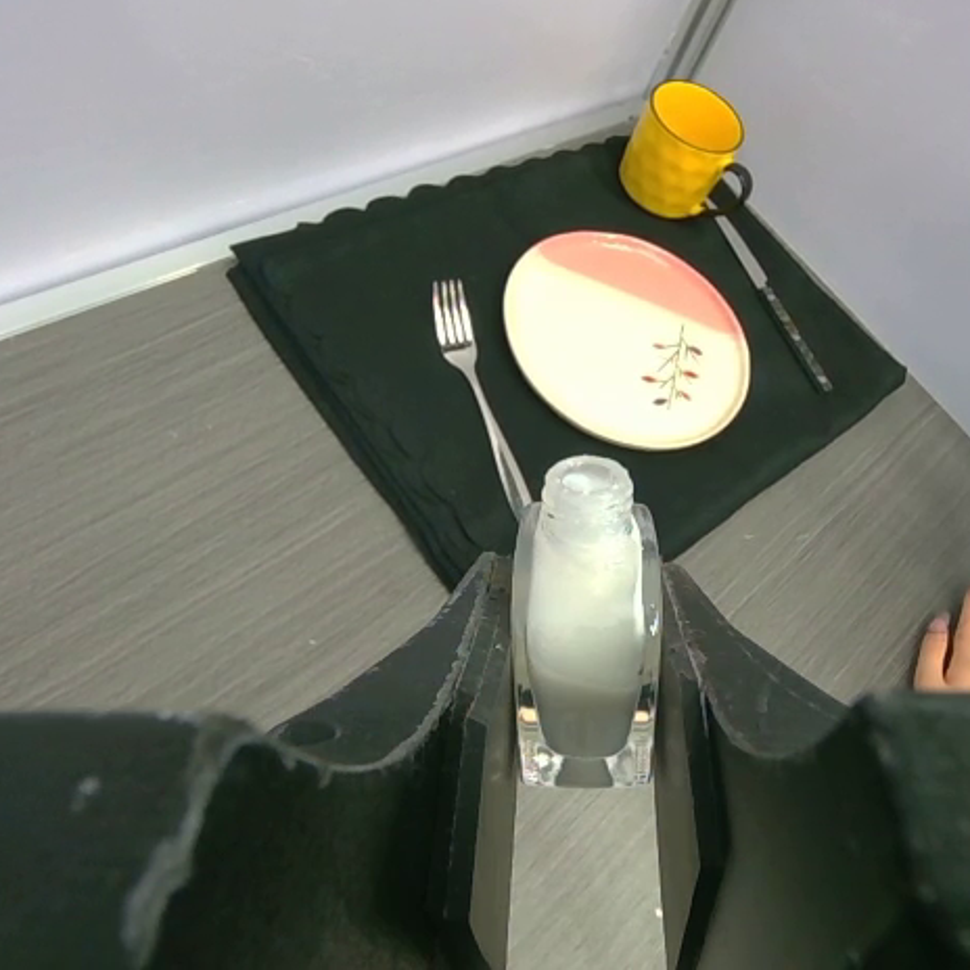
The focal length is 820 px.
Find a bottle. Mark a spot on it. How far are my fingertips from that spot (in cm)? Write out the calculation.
Where the fingertips would meet: at (583, 573), depth: about 14.9 cm
Bottle: at (588, 561), depth: about 11.6 cm
Forward = object depth - fingertip depth = 11.6 - 14.9 = -3.3 cm
Right of the fingertips: about 0.1 cm
Down from the fingertips: about -0.6 cm
Distance = sqrt(forward^2 + right^2 + down^2) = sqrt((-3.3)^2 + 0.1^2 + (-0.6)^2) = 3.4 cm
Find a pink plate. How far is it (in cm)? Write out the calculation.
Position in the image: (626, 341)
Edges: (507, 288), (745, 394)
Apparent size = sqrt((745 - 507)^2 + (394 - 288)^2) = 261 px
Physical size: about 20.7 cm
Depth = focal length * physical size / apparent size = 820 * 20.7 / 261 = 65.0 cm
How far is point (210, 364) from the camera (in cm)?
53.2
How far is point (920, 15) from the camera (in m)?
0.67
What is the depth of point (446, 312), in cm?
60.2
